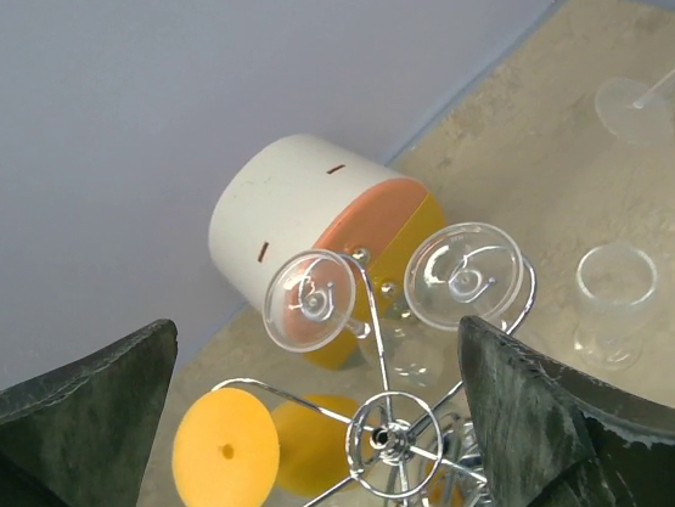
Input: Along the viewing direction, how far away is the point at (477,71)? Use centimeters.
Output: Around 81.4 centimeters.
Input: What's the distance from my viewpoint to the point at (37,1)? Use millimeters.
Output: The camera is 436 millimeters from the point at (37,1).
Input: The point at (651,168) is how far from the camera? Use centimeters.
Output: It's about 60.4 centimeters away.
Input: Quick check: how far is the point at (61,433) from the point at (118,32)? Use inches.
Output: Straight line: 20.0 inches.
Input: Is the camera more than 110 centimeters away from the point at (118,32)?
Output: No
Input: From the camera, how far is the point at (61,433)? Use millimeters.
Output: 87 millimeters or so.
